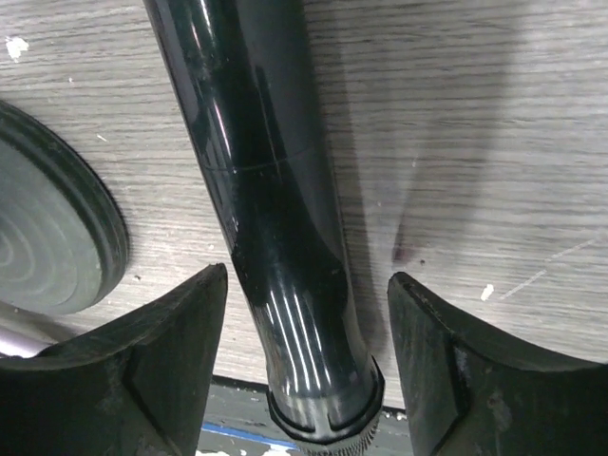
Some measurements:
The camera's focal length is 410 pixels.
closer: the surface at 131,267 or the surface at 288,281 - The surface at 288,281
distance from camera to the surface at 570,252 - 129 millimeters
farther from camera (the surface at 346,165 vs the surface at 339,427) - The surface at 339,427
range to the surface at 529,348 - 76 millimeters
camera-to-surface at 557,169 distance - 114 millimeters
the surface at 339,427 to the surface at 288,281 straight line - 69 millimeters
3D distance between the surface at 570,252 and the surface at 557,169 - 32 millimeters
